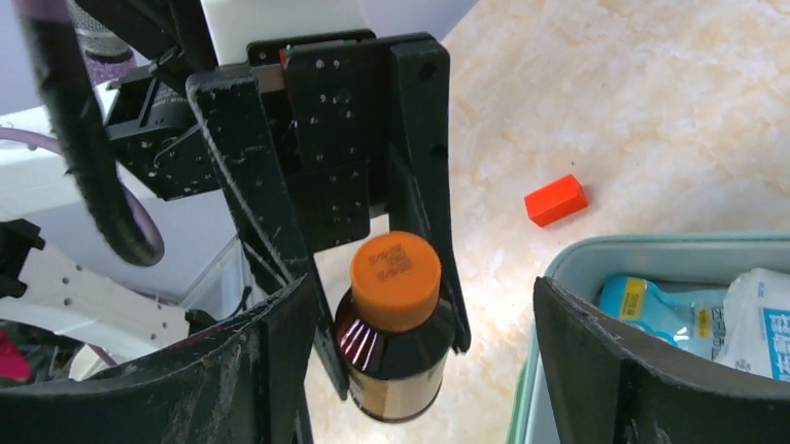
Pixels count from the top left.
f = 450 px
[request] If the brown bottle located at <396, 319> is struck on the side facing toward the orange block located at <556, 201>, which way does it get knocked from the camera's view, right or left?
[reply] left
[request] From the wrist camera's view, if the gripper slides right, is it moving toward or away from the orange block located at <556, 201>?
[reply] toward
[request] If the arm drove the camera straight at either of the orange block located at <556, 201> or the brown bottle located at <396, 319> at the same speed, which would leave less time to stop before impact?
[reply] the brown bottle
